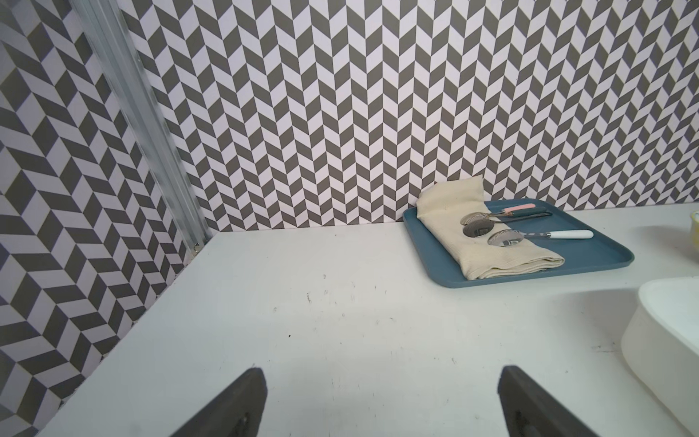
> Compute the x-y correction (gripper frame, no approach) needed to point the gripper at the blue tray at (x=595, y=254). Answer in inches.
13.4 inches to the right and 4.1 inches down.
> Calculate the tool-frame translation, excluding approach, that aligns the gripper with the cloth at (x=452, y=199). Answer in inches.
7.0 inches to the right and 3.3 inches down.
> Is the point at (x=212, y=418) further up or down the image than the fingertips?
Down.
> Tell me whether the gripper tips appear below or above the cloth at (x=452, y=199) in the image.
Below.
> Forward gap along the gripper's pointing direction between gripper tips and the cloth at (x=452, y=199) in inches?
15.0 inches.
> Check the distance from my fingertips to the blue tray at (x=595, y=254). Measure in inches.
16.8 inches.
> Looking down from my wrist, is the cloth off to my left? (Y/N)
N.
